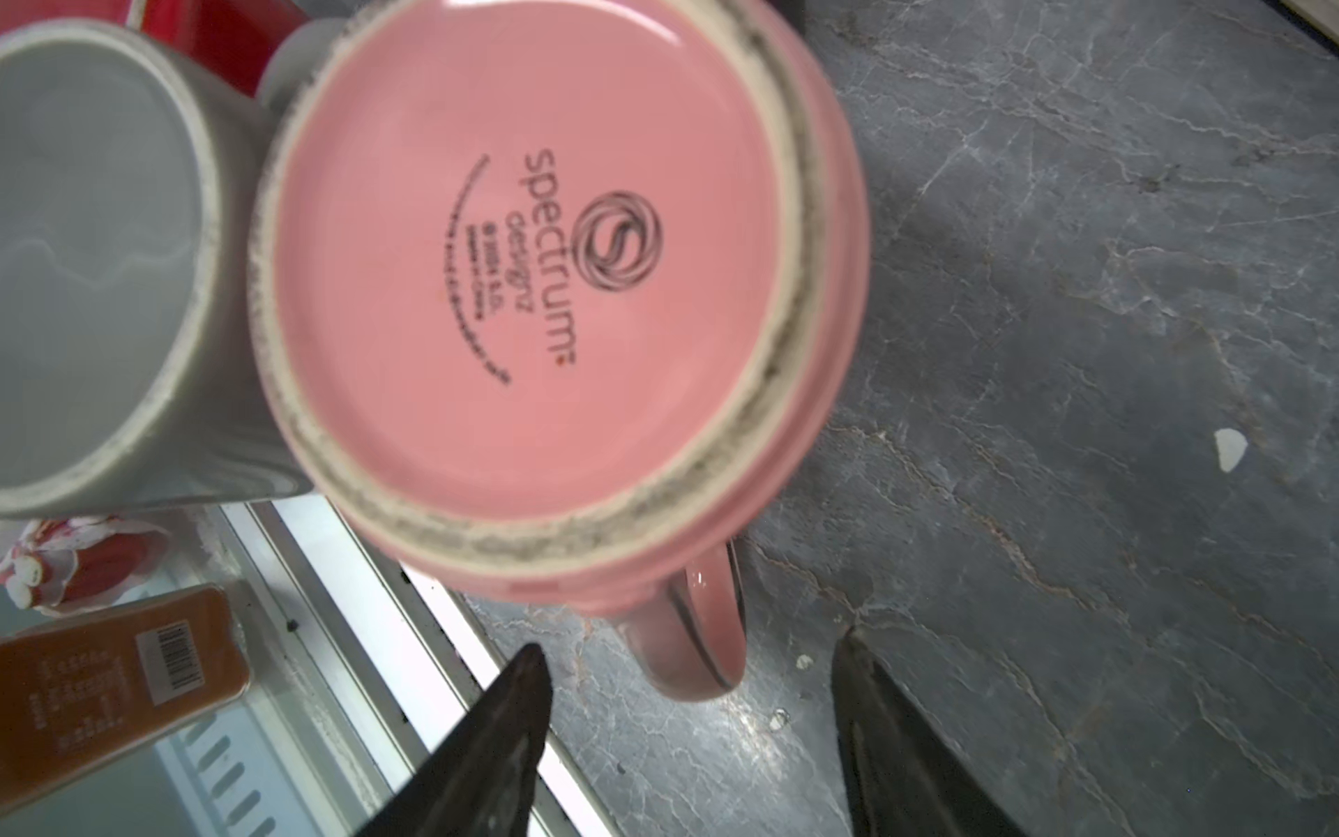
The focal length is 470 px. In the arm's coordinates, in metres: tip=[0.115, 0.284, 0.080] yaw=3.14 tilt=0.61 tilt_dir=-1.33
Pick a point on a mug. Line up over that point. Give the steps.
Mug: pixel (137, 423)
Spot straight below the gripper: (717, 584)
Gap right in the picture ≈ -0.071 m
Gap up in the picture ≈ 0.044 m
Picture right, in the arm's axes = (cos(yaw), sin(yaw)) = (cos(3.14), sin(3.14)) = (-1.000, 0.002)
Picture up, in the arm's axes = (-sin(yaw), cos(yaw)) = (-0.002, -1.000)
Move = gap right × picture right + gap up × picture up = -0.071 × (-1.000, 0.002) + 0.044 × (-0.002, -1.000) = (0.071, -0.044) m
Goal = tip + move = (0.115, 0.284) + (0.071, -0.044) = (0.186, 0.240) m
Distance to move = √(0.071² + (-0.044)²) = 0.084 m
Already lined up (within 0.02 m)? 0.084 ≥ 0.02, so no
